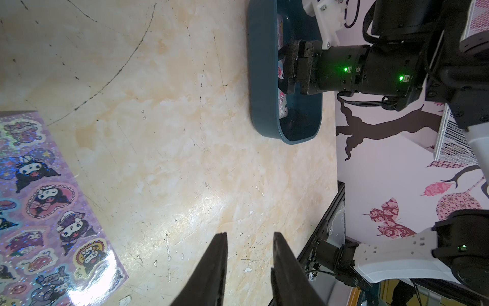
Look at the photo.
Getting the TCP in line with the purple sticker sheet at (62, 267) takes 16 cm to the left and 6 cm down.
